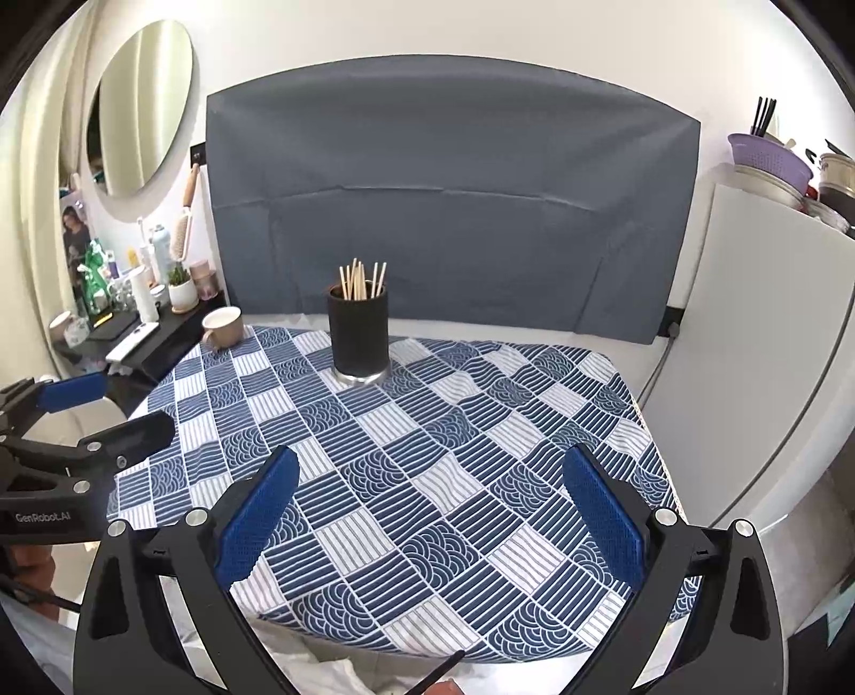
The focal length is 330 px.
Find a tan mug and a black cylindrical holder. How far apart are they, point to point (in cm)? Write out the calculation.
Tan mug: at (224, 324), depth ~ 62.3 cm
Black cylindrical holder: at (357, 324), depth ~ 52.9 cm
Offset across the image ~ 33.2 cm
Depth offset = 62.3 - 52.9 = 9.4 cm
Distance = sqrt(offset across the image**2 + depth offset**2) = sqrt(33.2**2 + 9.4**2) = 34.5 cm
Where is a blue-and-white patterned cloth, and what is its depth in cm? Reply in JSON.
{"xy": [432, 529], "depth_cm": 35.7}
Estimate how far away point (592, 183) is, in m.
0.554
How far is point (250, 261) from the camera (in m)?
0.725
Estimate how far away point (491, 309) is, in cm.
74.6
